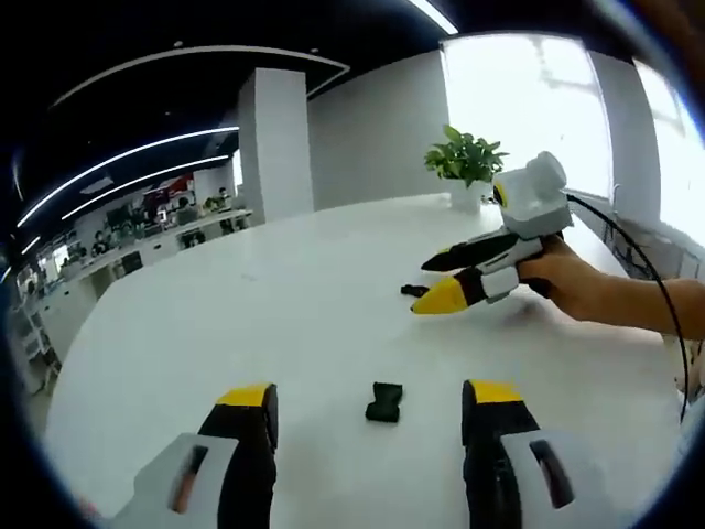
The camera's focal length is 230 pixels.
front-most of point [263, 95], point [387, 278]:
Point [387, 278].
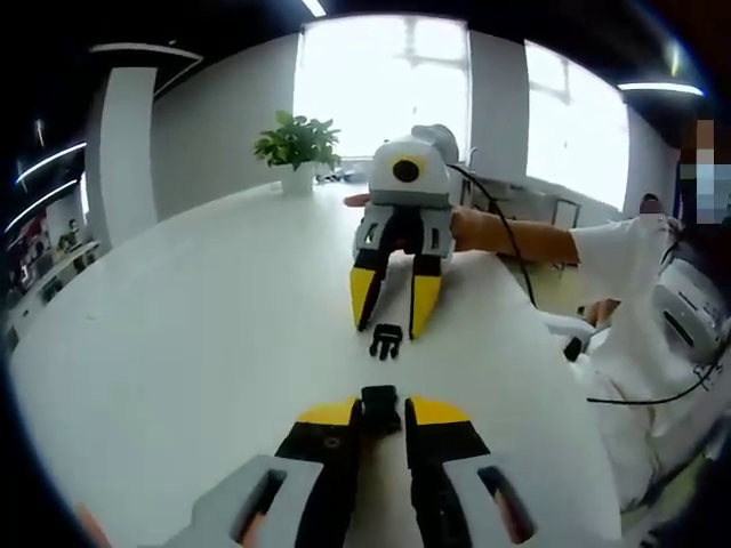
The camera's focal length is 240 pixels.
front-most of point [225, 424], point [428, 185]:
Point [225, 424].
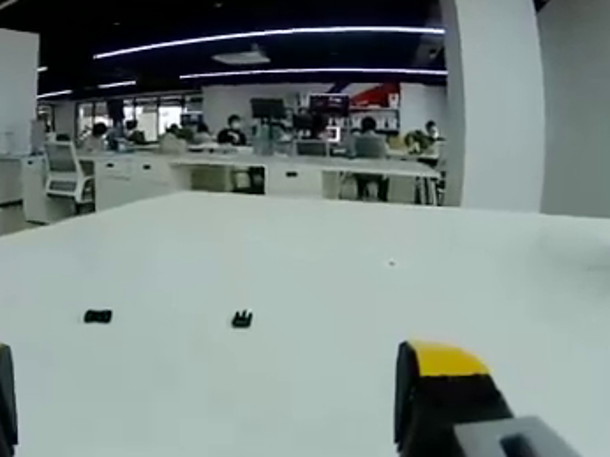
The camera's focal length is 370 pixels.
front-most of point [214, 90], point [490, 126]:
Point [490, 126].
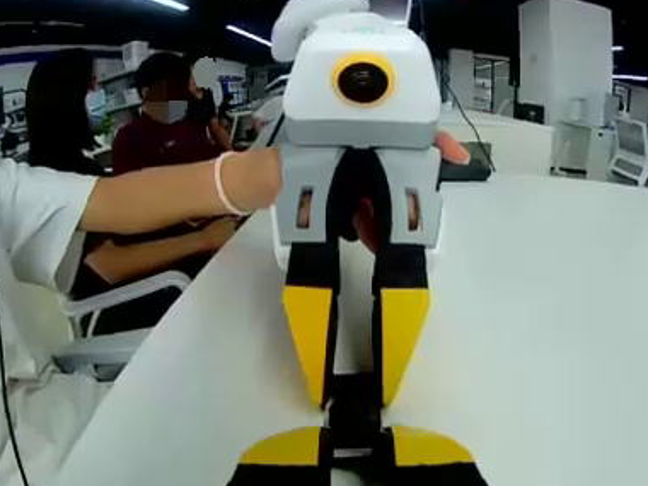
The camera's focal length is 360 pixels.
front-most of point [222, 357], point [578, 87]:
Point [222, 357].
